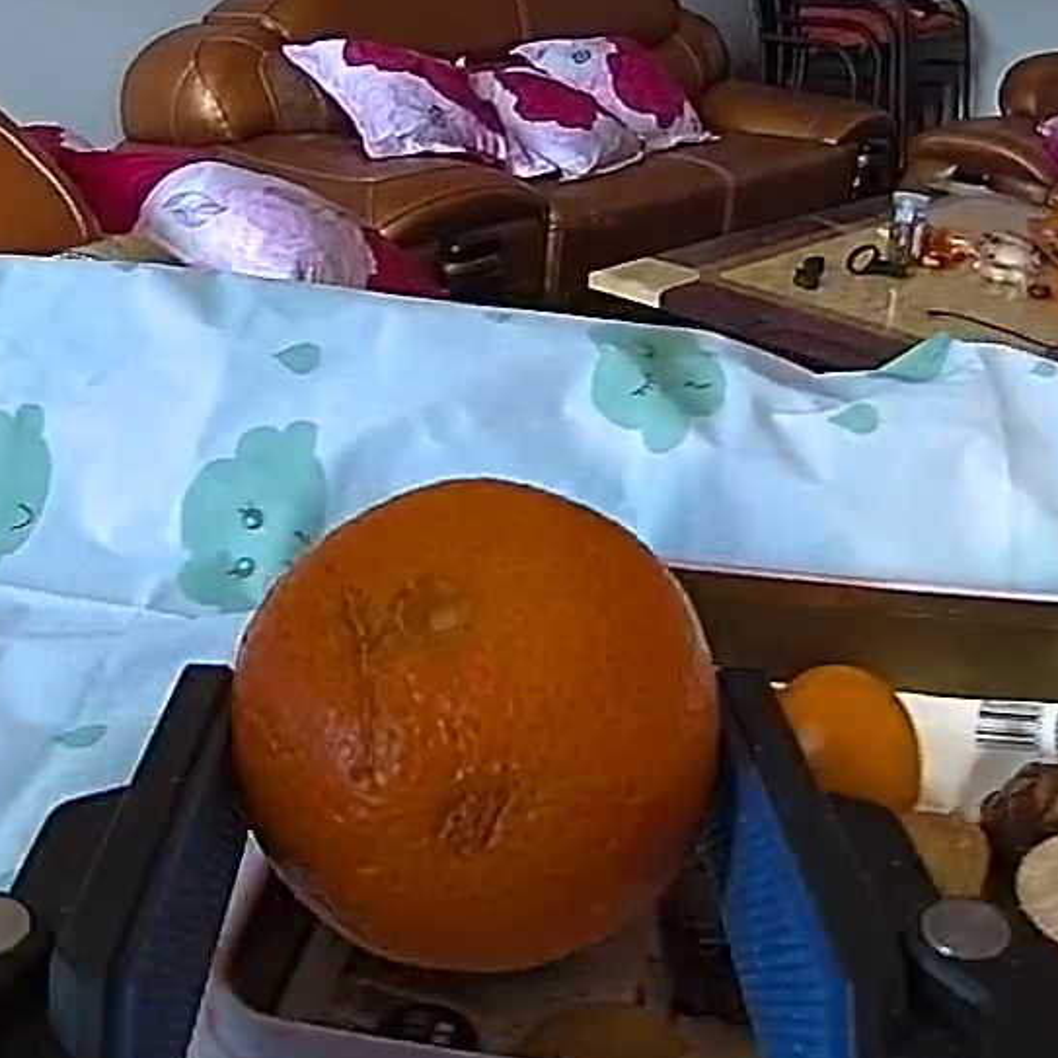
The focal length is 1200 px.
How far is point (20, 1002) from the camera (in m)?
0.067
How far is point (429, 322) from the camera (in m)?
0.377
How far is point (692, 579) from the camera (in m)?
0.276
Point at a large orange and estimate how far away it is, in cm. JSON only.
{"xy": [476, 712], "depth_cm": 9.5}
